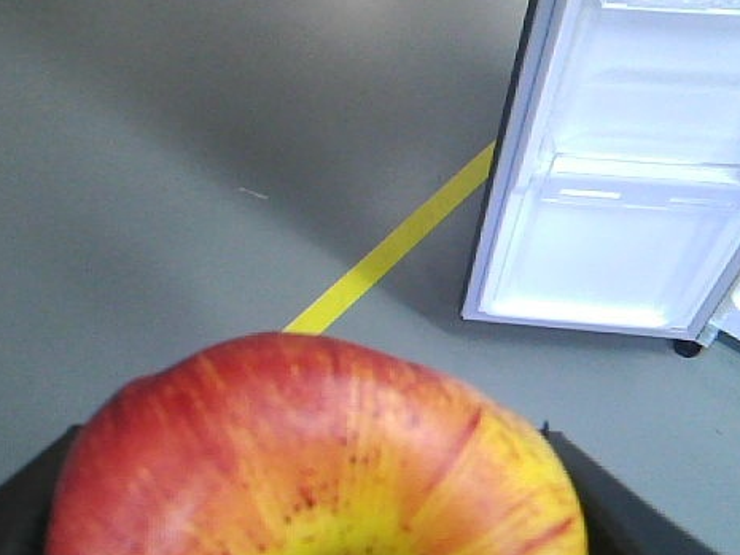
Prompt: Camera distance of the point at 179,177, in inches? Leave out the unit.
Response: 64.1

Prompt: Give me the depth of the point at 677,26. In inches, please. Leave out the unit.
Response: 35.7

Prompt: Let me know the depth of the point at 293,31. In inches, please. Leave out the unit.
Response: 78.5

